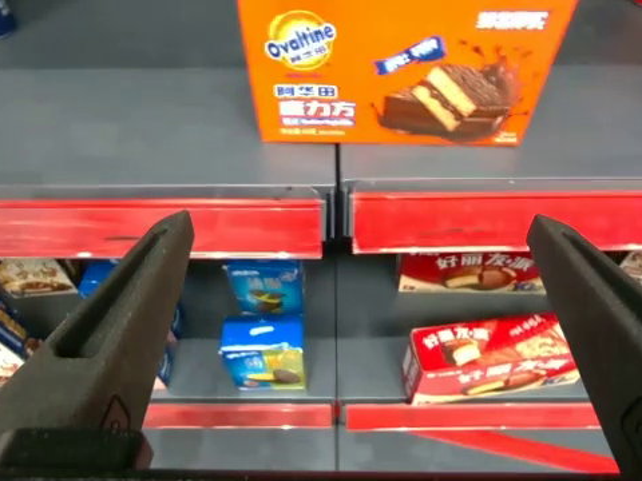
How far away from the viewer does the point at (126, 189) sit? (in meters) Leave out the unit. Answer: 0.286
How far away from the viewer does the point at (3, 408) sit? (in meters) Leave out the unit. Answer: 0.066
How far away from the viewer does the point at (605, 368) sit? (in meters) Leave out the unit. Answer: 0.087
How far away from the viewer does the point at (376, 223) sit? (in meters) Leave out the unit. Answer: 0.281
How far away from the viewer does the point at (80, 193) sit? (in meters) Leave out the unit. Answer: 0.288
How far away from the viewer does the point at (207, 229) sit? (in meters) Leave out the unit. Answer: 0.287
